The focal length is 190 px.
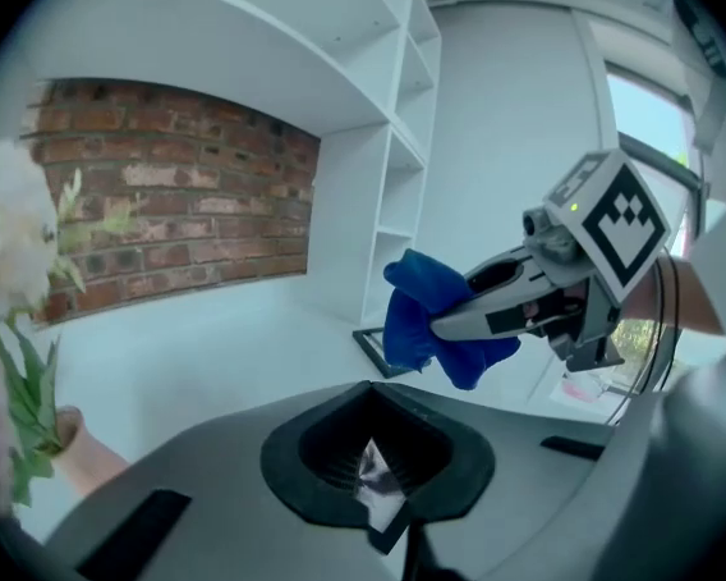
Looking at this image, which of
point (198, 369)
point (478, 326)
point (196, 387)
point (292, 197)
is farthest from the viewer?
point (292, 197)

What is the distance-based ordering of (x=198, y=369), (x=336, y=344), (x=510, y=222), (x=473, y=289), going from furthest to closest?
(x=510, y=222), (x=336, y=344), (x=198, y=369), (x=473, y=289)

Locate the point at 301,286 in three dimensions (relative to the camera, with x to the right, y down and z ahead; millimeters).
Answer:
(-195, -14, 591)

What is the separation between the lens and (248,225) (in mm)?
474

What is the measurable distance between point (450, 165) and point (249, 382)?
1.099 meters

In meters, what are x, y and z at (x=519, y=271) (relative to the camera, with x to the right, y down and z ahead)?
(0.121, -0.014, 0.125)

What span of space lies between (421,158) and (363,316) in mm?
523

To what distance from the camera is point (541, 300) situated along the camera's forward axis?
102mm

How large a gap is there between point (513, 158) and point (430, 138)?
0.480 m

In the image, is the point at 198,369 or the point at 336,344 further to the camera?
the point at 336,344

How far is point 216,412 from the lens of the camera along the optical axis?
0.196 m

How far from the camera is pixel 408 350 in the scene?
178mm

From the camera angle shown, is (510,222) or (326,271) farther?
(510,222)

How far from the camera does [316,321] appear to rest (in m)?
0.487

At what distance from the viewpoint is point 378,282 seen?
2.447 ft

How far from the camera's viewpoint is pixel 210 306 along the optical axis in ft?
1.227

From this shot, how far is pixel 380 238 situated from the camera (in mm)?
705

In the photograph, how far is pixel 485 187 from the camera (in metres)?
0.740

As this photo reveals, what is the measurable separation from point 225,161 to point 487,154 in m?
1.030

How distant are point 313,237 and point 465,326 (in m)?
0.502

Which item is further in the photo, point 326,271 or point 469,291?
point 326,271

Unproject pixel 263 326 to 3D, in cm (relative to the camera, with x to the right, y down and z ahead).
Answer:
(-23.3, 8.6, 42.1)

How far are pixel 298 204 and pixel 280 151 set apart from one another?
0.171m
